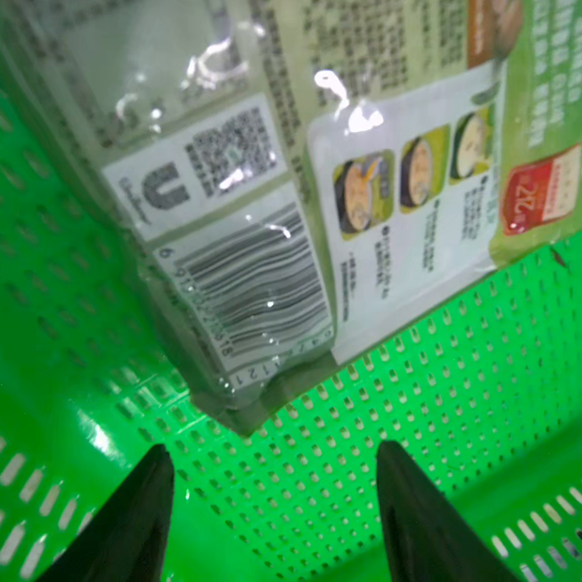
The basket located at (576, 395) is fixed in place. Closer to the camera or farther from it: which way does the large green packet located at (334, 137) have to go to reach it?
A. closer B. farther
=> B
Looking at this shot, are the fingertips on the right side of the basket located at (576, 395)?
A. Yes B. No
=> B
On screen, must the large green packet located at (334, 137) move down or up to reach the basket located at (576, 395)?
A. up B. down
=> B
